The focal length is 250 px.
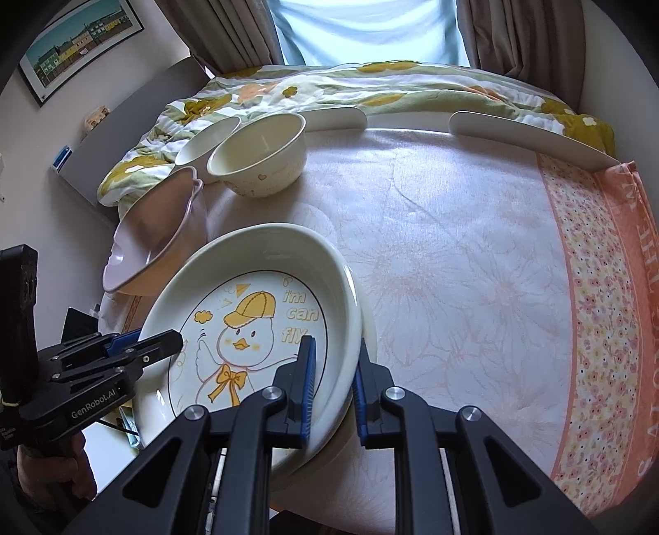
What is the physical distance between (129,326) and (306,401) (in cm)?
29.0

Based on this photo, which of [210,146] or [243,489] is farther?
[210,146]

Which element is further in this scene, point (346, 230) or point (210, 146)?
point (210, 146)

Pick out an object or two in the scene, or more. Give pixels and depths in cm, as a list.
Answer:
- pink floral cloth (473, 255): 17.3 cm
- flowered quilt (329, 86): 75.3 cm

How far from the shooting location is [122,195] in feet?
1.895

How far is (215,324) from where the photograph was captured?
0.535ft

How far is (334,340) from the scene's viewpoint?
130 millimetres

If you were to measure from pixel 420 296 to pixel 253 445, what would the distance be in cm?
14.8

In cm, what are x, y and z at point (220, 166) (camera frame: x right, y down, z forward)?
(-12.0, -12.5, 23.8)

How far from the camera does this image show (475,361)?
14.1cm

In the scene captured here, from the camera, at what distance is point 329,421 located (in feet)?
0.283

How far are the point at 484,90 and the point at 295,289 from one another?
37.09 inches

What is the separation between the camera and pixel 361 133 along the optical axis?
0.272m

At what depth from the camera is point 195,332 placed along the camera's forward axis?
0.164m

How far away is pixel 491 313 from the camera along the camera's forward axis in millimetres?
151

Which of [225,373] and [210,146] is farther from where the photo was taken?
[210,146]

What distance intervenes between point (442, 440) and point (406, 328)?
0.105 m

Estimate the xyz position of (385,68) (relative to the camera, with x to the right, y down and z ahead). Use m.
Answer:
(0.222, -0.847, 0.722)
